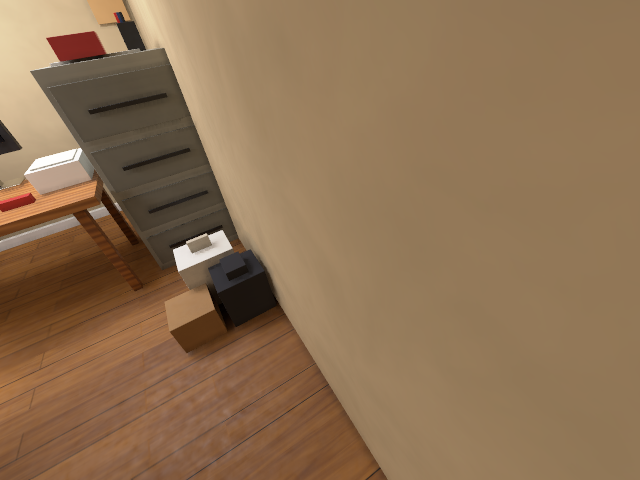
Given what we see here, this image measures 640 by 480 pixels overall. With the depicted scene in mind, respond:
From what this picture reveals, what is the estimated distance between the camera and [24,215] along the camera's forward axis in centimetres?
158.1

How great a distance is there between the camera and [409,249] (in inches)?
14.03

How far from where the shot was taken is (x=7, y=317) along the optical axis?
2.07 metres

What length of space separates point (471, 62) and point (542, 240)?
0.14 metres

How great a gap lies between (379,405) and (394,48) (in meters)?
0.81

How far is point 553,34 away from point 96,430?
2.01 metres

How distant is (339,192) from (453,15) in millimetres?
280

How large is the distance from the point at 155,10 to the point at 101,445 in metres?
2.07

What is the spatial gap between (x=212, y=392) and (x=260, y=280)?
61.5 centimetres

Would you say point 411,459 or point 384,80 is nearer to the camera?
point 384,80

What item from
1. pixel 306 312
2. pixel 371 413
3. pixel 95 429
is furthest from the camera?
pixel 95 429

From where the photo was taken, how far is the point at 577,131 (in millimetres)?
165

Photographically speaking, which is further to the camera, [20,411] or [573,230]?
[20,411]

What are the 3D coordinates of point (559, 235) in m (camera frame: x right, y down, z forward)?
(0.167, -0.003, 0.197)

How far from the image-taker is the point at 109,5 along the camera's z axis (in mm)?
2426

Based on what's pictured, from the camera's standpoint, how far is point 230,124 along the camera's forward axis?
3.107 feet

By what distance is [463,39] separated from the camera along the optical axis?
7.84 inches

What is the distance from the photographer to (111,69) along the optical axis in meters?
1.55

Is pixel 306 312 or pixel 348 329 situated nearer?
pixel 348 329

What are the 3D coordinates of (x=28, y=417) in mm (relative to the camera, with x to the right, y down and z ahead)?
(-1513, 921, 1463)

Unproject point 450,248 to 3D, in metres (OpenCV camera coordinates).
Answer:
(0.136, 0.009, 0.293)

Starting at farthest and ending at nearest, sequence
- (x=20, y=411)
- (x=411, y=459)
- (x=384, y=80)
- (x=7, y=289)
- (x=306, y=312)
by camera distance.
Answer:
(x=7, y=289) > (x=20, y=411) > (x=306, y=312) > (x=411, y=459) > (x=384, y=80)

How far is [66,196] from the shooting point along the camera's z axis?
5.643 ft
